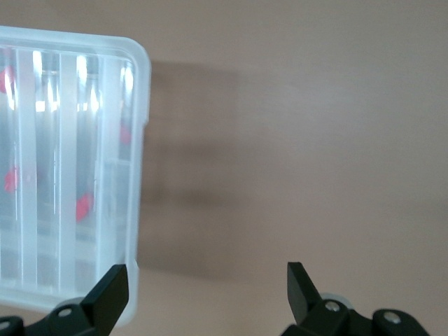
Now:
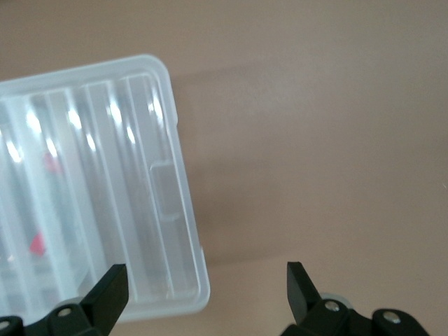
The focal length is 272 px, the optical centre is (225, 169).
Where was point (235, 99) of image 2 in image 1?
[338, 117]
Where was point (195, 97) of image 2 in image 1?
[293, 103]
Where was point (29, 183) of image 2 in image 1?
[96, 154]
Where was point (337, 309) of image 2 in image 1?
on the gripper
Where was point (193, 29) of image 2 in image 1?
[316, 24]
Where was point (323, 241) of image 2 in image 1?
[383, 299]
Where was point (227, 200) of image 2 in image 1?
[291, 224]
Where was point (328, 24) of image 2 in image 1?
out of view
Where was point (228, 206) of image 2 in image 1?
[291, 231]
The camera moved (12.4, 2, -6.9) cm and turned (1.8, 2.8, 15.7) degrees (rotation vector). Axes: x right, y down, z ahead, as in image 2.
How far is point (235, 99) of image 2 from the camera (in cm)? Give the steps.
In image 1: (338, 117)
Lens distortion: small
With the camera's turn undone = (338, 117) rotated by (-1.8, -2.8, -15.7) degrees = (306, 100)
Disparity in x = 306 - 235 = 71 px
Pixels from centre = 306 - 225 = 81 px
Depth = (focal length · move right - pixels from centre · move ahead) / disparity = (272 · 12.4 - 81 · (-6.9)) / 71 = (3372.8 - (-558.9)) / 71 = 3931.7 / 71 = 55.4 cm
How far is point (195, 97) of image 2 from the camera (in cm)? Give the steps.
In image 1: (293, 103)
Lens distortion: small
With the camera's turn undone = (293, 103) rotated by (-1.8, -2.8, -15.7) degrees = (260, 99)
Disparity in x = 260 - 195 = 65 px
Pixels from centre = 260 - 225 = 35 px
Depth = (focal length · move right - pixels from centre · move ahead) / disparity = (272 · 12.4 - 35 · (-6.9)) / 65 = (3372.8 - (-241.5)) / 65 = 3614.3 / 65 = 55.6 cm
